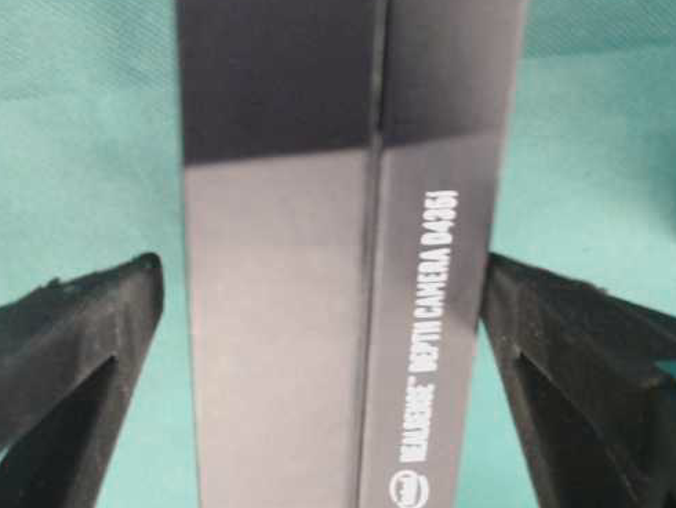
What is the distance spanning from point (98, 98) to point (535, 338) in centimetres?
13.7

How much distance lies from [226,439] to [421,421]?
0.037m

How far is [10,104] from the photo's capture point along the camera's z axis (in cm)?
21.5

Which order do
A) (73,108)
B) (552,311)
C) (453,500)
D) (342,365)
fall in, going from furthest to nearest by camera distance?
(73,108) > (453,500) > (342,365) > (552,311)

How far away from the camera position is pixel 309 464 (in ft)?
0.562

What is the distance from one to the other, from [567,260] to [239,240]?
0.507 ft

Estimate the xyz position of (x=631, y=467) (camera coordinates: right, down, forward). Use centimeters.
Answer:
(3.2, 2.4, 9.8)

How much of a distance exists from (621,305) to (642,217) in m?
0.148

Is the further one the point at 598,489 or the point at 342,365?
the point at 342,365

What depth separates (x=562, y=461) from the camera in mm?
132

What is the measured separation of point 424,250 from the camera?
14.9 centimetres

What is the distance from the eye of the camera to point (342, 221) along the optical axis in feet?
0.472

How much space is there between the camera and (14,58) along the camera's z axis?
0.686 ft

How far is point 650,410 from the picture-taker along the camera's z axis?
0.310 feet

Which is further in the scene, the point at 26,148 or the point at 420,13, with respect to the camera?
the point at 26,148

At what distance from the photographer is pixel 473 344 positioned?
6.36 inches

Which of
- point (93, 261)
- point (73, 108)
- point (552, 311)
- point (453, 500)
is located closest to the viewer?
point (552, 311)

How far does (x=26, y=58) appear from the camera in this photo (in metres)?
0.210

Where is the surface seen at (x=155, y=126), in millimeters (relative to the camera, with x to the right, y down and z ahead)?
(-47, -33, 225)

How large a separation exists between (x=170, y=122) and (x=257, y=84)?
0.101 m

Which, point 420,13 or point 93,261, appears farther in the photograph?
point 93,261

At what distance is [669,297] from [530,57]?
0.331 feet

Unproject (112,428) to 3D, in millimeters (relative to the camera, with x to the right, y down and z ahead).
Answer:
(-36, 28, 140)
